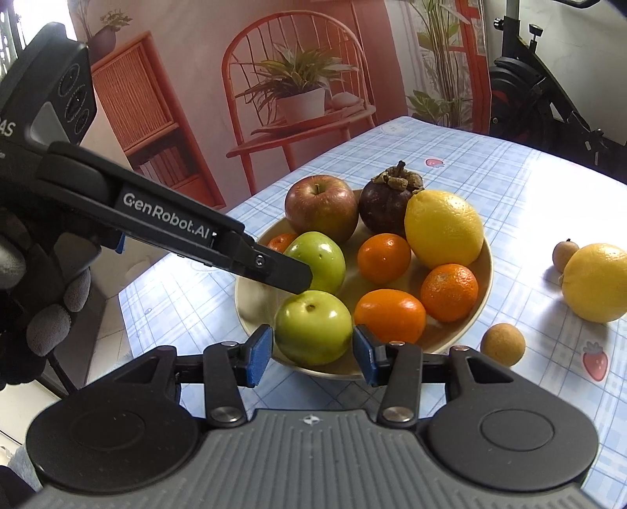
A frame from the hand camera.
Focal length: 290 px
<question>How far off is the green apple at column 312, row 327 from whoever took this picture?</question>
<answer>0.125 m.</answer>
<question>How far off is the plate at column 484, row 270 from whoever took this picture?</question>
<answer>0.156 m.</answer>
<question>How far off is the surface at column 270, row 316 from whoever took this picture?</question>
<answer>0.191 m.</answer>
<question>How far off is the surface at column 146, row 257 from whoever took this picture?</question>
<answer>1.019 m.</answer>
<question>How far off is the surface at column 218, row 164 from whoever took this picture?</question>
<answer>0.719 m.</answer>
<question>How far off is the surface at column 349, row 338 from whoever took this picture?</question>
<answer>0.130 m.</answer>
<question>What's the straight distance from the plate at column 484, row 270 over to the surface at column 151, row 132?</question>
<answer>0.756 m.</answer>
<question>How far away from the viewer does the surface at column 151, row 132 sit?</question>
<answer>0.610 m.</answer>
